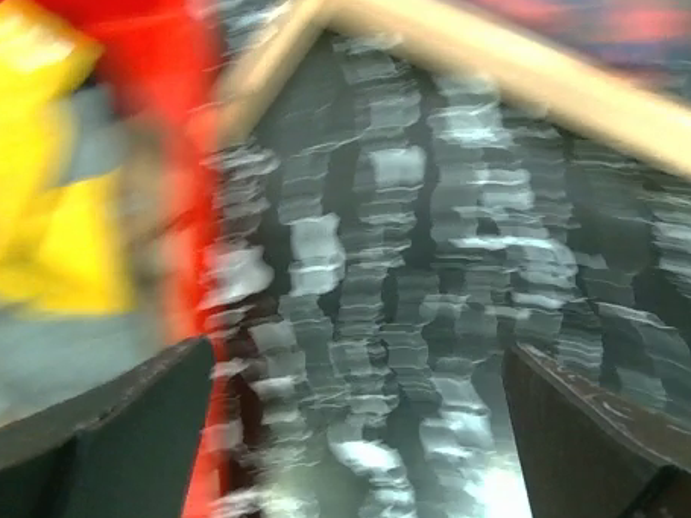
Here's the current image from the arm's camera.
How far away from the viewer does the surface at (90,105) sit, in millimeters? 376
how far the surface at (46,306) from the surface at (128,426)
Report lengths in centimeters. 25.4
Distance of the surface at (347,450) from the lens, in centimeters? 34.3
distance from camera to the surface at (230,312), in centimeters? 37.2
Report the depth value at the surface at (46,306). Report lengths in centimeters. 31.6
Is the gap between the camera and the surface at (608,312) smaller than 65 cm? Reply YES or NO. YES
